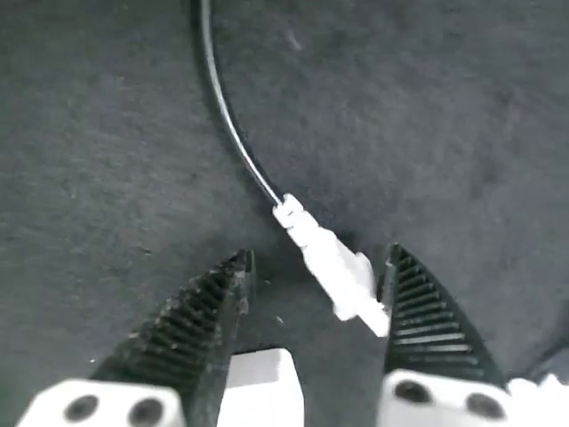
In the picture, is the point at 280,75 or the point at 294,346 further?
the point at 294,346

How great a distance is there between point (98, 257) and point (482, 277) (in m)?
0.138

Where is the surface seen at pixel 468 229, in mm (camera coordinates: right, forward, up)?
(66, 143, -8)

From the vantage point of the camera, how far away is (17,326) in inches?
5.59

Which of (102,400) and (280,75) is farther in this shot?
(280,75)

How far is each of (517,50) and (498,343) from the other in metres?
0.119

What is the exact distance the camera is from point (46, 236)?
0.418 feet

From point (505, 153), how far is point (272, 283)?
8.9 cm

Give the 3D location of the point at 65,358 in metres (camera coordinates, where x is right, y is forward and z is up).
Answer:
(-0.079, 0.150, -0.056)

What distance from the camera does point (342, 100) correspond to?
0.387ft

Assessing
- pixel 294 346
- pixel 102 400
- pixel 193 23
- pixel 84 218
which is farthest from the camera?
pixel 294 346

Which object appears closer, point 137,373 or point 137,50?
point 137,373

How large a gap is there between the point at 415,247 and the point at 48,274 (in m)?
0.125

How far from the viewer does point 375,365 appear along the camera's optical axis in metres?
0.169

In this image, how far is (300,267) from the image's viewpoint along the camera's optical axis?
0.468 feet

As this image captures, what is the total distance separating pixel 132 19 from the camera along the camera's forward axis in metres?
0.103

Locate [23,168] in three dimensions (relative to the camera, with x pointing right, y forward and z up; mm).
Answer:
(-74, 117, 11)

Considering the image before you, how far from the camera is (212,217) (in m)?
0.130

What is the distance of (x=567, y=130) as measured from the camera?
130 mm

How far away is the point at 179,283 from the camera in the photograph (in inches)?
5.52

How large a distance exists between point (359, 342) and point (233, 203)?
8.0cm

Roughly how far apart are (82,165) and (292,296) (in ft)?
0.271

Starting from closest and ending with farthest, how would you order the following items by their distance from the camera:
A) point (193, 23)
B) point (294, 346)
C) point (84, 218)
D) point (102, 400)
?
1. point (102, 400)
2. point (193, 23)
3. point (84, 218)
4. point (294, 346)
